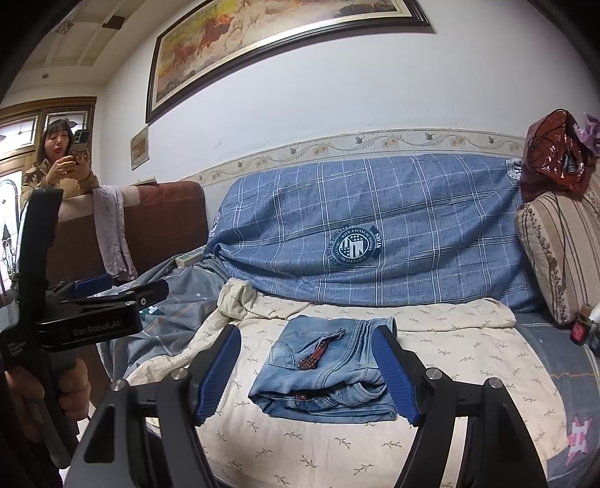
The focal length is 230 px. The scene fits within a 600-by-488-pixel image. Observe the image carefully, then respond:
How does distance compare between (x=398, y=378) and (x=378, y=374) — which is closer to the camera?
(x=398, y=378)

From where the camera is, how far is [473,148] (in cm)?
67.5

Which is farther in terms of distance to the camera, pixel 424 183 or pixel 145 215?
pixel 145 215

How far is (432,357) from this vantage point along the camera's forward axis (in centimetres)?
36.4

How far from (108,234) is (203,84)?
106.9cm

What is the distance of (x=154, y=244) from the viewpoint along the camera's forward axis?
2.999 feet

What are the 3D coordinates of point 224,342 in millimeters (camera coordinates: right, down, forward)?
(-40, 38, 104)

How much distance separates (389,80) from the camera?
0.72 metres

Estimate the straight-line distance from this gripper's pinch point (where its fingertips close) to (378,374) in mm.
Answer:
210

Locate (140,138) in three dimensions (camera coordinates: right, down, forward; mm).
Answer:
(-1321, -1017, 1302)

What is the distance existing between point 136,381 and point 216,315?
0.30 meters

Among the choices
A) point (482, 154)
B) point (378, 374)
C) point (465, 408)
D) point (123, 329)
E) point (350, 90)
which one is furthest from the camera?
point (350, 90)

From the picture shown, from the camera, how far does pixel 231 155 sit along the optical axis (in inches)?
42.73

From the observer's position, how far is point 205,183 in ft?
3.90

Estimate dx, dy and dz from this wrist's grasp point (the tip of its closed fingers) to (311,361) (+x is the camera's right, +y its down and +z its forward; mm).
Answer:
(10, 117, 214)

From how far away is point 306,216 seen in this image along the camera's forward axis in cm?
72.6

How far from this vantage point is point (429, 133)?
2.409ft

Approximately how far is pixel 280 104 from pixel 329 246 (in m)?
0.78

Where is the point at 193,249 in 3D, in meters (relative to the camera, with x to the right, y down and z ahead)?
(-0.607, -0.085, 1.157)

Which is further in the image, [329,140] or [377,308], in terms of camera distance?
[329,140]

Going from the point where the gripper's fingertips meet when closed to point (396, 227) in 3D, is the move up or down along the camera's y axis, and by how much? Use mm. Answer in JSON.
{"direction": "up", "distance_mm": 142}

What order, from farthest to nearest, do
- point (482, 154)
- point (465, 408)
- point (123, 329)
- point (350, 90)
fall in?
point (350, 90)
point (482, 154)
point (123, 329)
point (465, 408)

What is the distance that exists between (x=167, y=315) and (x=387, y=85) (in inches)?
46.36

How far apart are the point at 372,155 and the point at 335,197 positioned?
1.145ft

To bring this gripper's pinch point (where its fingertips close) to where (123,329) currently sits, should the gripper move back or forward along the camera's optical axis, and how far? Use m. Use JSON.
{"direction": "back", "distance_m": 0.019}

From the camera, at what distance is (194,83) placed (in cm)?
100.6

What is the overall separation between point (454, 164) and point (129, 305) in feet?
2.61
